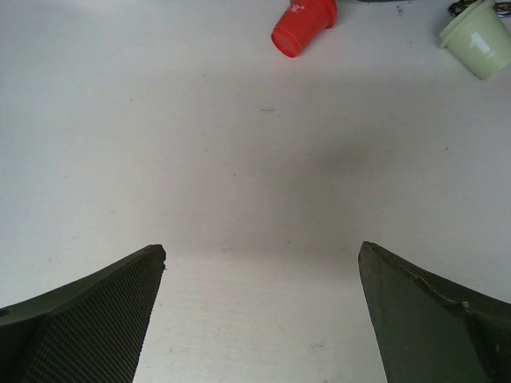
> After rotating the picture half a turn, is the loose pale green capsule at <478, 36> on the right or left of the loose red capsule at <302, 25>?
left
> Does moving the loose red capsule at <302, 25> leftward, as the camera sees it, eat into the gap between it and the loose pale green capsule at <478, 36>?
no
